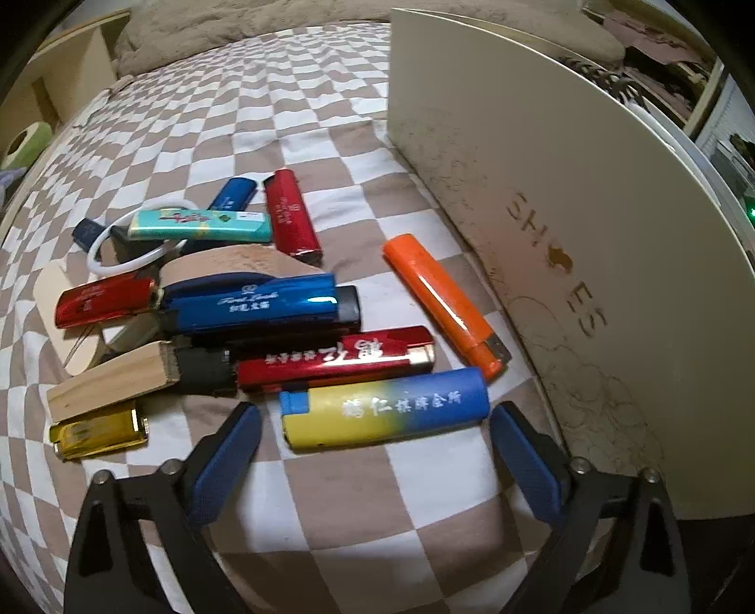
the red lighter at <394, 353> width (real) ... 15 mm
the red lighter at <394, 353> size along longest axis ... 79 mm
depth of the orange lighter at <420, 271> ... 135 mm
